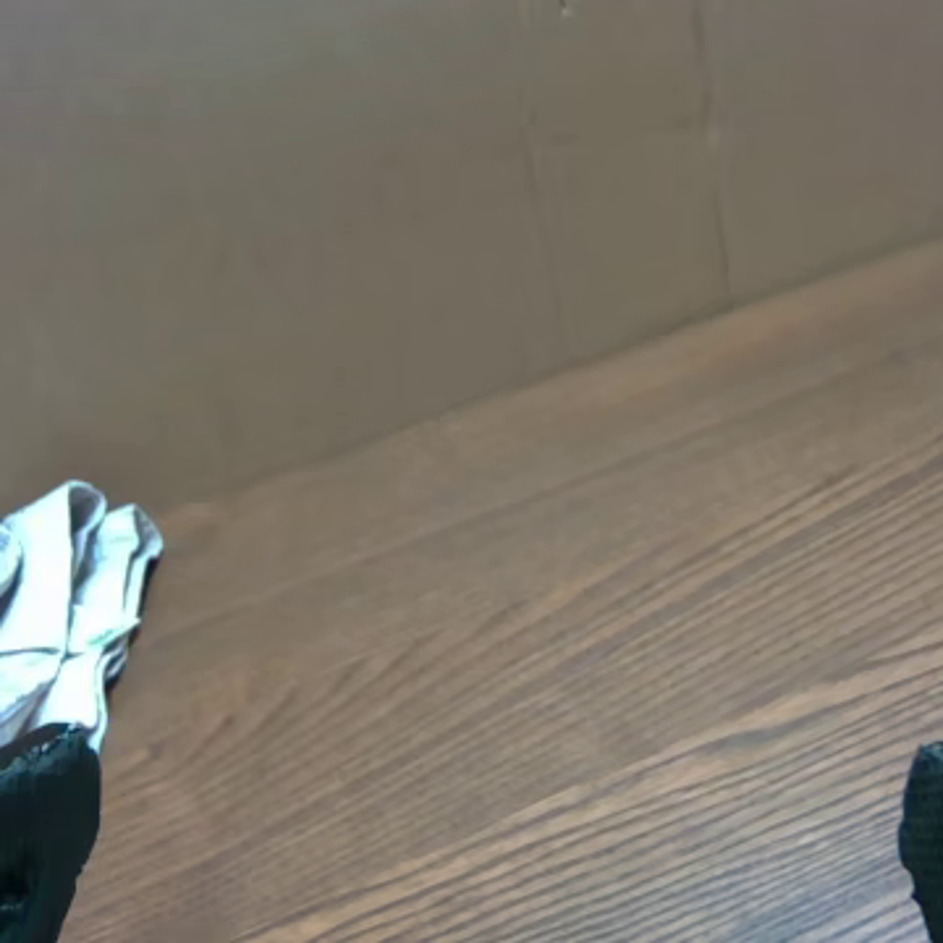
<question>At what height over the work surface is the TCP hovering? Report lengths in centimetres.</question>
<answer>Approximately 17.6cm.</answer>
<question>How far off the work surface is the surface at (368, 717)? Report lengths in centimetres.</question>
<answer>Approximately 0.0cm.</answer>
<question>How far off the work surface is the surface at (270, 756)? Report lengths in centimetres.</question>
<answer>Approximately 0.0cm.</answer>
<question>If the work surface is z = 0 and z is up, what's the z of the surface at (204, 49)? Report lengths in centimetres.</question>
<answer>Approximately 27.1cm.</answer>
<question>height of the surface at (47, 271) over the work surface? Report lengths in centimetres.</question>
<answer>Approximately 17.9cm.</answer>
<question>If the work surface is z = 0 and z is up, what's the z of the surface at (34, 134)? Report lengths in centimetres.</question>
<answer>Approximately 25.2cm.</answer>
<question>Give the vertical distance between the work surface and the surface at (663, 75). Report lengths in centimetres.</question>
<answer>Approximately 18.3cm.</answer>
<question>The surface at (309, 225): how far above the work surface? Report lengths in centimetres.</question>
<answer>Approximately 15.8cm.</answer>
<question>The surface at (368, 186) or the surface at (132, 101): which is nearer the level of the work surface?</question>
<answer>The surface at (368, 186).</answer>
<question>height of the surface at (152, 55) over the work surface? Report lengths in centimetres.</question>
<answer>Approximately 27.5cm.</answer>
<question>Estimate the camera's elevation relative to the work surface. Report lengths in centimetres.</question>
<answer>Approximately 24.9cm.</answer>
